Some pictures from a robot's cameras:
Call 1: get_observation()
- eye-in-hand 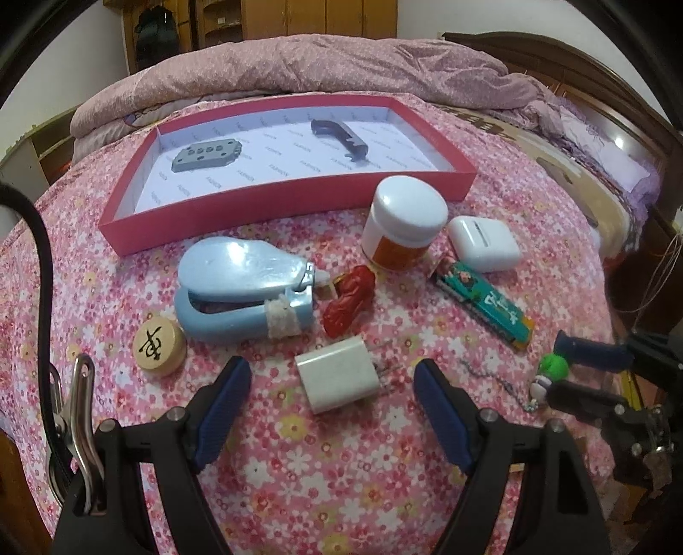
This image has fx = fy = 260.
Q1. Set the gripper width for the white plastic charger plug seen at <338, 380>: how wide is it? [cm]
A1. 2.9

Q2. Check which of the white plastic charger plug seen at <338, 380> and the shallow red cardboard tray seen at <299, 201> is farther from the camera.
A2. shallow red cardboard tray

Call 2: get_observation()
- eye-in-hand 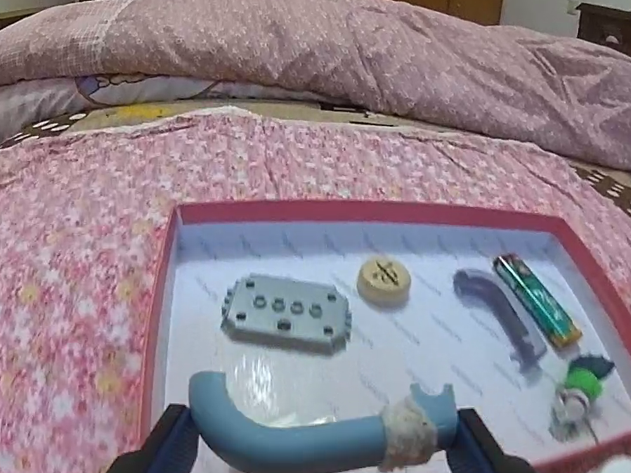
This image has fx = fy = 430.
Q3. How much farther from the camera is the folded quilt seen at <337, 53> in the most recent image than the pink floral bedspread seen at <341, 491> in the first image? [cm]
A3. 54.2

